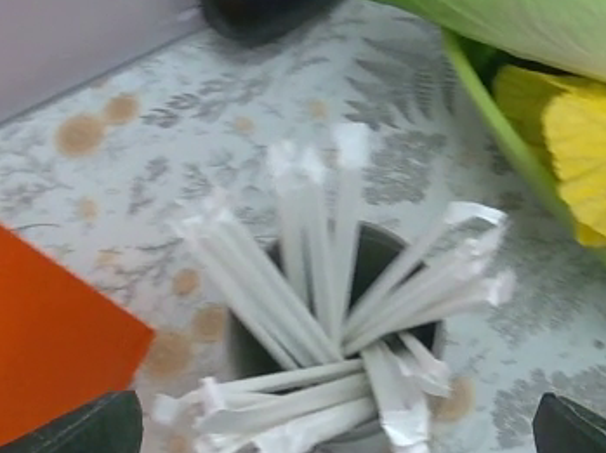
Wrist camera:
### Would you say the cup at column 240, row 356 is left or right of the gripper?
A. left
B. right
A

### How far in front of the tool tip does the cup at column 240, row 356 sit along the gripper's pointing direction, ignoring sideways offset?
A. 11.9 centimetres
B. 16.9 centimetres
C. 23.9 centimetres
A

